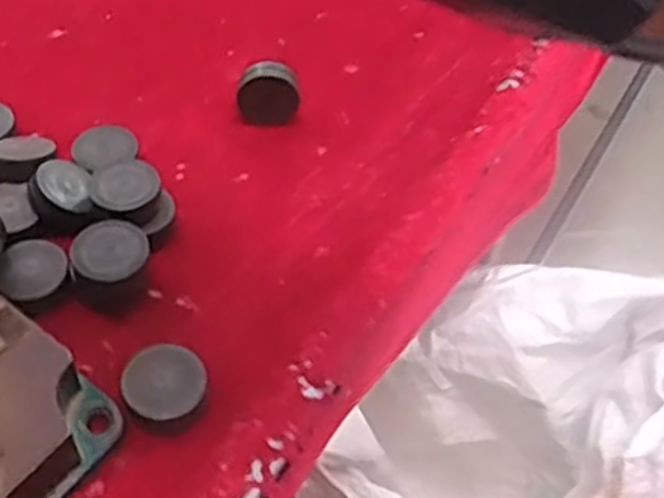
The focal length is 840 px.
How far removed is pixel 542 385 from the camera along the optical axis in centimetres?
65.6

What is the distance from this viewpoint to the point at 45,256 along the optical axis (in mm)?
363

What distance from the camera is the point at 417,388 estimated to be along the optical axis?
25.89 inches

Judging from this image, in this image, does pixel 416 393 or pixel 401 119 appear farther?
pixel 416 393

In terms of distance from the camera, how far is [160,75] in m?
0.47

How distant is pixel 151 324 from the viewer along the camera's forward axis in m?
0.36

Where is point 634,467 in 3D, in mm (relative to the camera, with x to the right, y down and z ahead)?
(169, 122, 518)

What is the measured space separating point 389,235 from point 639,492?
0.22 meters

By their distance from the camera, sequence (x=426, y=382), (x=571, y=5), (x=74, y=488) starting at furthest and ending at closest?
1. (x=426, y=382)
2. (x=74, y=488)
3. (x=571, y=5)

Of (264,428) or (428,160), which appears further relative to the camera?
(428,160)

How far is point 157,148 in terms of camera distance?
0.43m

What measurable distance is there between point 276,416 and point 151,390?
0.05m

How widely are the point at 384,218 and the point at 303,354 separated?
9.1 centimetres

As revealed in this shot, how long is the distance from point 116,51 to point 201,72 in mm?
55

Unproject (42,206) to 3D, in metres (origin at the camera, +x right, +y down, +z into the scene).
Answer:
(-0.133, -0.019, 0.376)

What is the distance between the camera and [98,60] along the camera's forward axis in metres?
0.47

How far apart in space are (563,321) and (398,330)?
274 mm

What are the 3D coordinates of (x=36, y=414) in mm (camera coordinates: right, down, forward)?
(-104, 59, 293)

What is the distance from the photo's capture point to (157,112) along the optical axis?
1.473 ft

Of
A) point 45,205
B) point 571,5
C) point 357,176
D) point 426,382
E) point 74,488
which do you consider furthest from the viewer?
point 426,382

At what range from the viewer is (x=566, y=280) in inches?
24.57

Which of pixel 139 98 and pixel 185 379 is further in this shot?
pixel 139 98

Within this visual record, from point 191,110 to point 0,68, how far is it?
12.0cm
